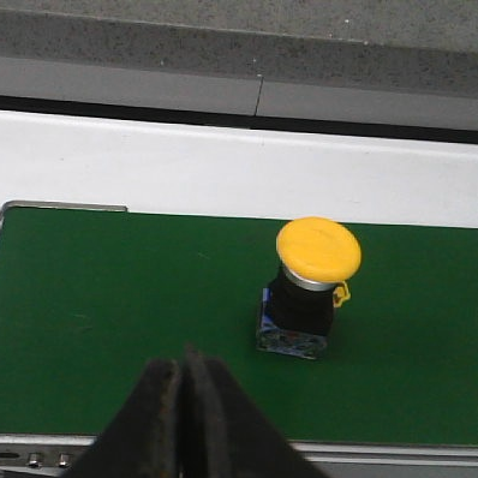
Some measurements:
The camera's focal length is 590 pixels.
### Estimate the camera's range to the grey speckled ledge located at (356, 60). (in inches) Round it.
19

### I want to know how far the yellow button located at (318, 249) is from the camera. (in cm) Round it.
27

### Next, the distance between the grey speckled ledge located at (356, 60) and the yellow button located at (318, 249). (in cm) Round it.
29

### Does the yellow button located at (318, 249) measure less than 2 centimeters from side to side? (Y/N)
N

